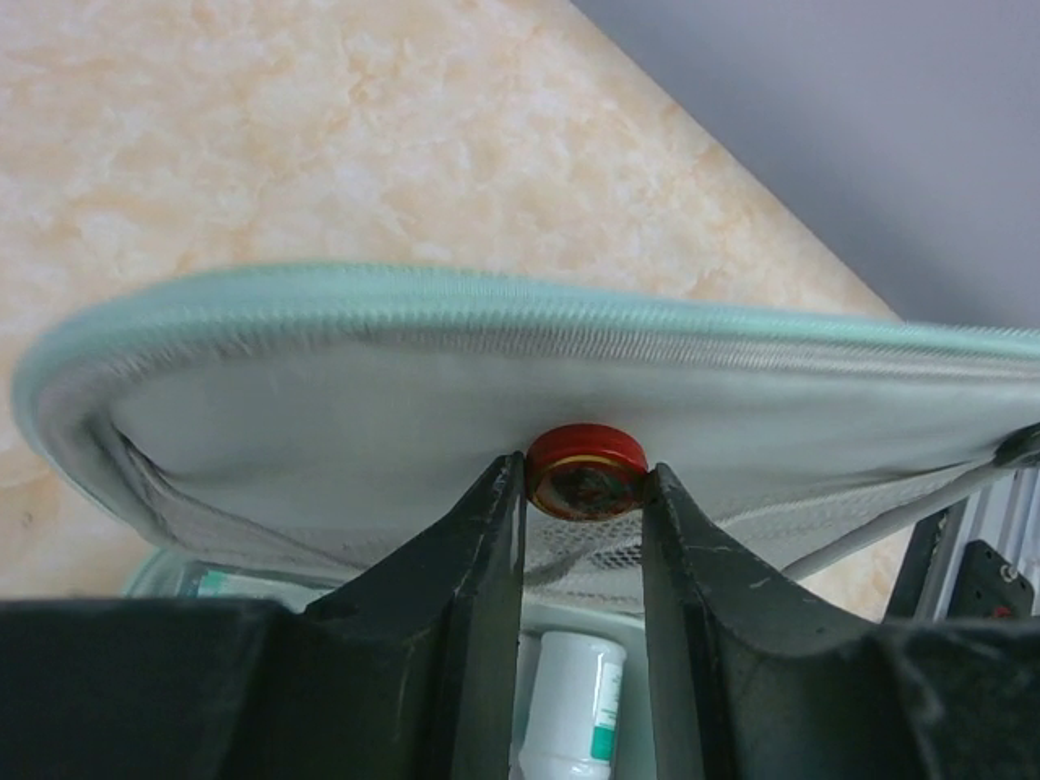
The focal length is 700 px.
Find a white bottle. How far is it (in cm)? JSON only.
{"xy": [576, 694], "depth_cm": 34.7}
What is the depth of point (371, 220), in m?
0.45
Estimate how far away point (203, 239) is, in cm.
39.6
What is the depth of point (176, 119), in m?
0.41
